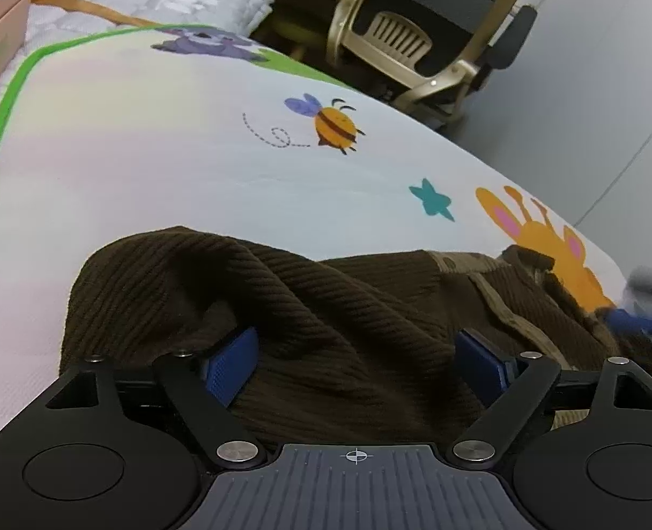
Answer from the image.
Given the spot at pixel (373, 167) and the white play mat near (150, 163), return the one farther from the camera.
In terms of distance to the camera, between the spot at pixel (373, 167) and the white play mat near (150, 163) the larger belongs to the spot at pixel (373, 167).
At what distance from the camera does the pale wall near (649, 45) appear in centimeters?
The distance between the lens and the pale wall near (649, 45) is 69.9 cm.
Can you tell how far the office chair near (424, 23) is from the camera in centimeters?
The scene depth at the office chair near (424, 23) is 104.4 cm.
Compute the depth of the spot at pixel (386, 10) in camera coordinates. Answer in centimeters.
The scene depth at the spot at pixel (386, 10) is 101.2 cm.
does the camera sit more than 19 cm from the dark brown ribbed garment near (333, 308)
no
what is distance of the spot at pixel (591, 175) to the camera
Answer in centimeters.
The estimated depth of the spot at pixel (591, 175) from the camera is 90.1 cm.
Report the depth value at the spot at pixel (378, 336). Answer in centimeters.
The camera sees the spot at pixel (378, 336) at a depth of 14.7 cm.
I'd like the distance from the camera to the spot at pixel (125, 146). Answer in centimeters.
From where the picture was taken, the spot at pixel (125, 146) is about 20.0 cm away.
